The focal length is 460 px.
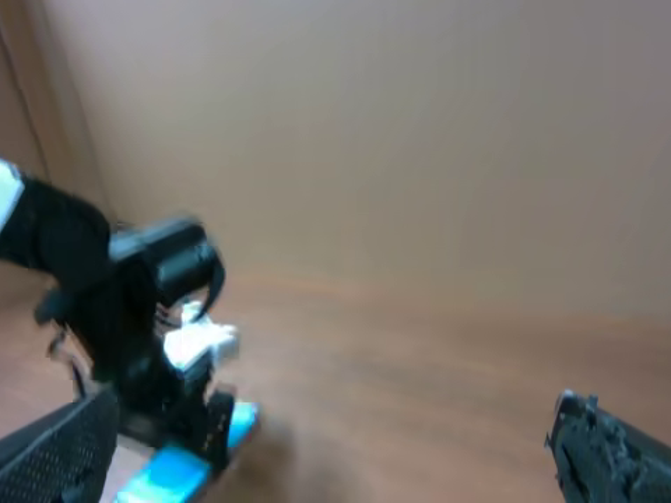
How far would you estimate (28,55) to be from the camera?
84.2 centimetres

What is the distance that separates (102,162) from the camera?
38.28 inches

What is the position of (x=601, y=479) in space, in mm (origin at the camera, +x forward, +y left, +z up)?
(78, -47, -40)

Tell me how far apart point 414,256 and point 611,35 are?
0.363 m

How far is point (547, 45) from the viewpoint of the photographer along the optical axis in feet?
1.635

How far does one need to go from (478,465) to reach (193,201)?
691 millimetres

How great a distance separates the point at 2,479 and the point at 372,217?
650 millimetres

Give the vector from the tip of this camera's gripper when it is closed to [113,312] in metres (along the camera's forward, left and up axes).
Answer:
(0.235, 0.162, -0.010)

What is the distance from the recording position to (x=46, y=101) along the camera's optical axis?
0.882 meters

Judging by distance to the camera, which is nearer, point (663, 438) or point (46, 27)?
point (663, 438)

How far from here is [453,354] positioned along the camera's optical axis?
0.542m

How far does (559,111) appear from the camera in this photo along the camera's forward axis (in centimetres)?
51.8

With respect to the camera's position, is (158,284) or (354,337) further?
(354,337)

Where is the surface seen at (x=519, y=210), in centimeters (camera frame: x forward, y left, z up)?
(58.5, -23.8, 5.3)

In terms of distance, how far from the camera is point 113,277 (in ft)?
1.068

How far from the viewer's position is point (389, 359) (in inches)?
21.58

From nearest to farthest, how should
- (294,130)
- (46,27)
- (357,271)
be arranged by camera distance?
(294,130), (357,271), (46,27)

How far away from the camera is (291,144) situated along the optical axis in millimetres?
718

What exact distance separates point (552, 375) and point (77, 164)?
961mm

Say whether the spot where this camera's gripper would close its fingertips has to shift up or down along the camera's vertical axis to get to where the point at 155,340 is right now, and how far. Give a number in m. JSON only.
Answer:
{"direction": "down", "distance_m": 0.036}

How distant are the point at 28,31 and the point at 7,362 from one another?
0.609m

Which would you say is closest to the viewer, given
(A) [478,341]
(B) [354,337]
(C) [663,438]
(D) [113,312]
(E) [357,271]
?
(D) [113,312]

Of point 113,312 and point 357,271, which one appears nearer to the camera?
point 113,312

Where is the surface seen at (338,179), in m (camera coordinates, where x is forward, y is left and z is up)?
(0.702, -0.005, 0.111)

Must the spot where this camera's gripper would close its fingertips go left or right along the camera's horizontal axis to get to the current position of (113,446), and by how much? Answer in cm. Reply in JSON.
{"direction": "left", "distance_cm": 4.7}

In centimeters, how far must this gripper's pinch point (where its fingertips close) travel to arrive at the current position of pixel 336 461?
35.8

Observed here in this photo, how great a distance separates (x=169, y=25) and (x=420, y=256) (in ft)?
1.816
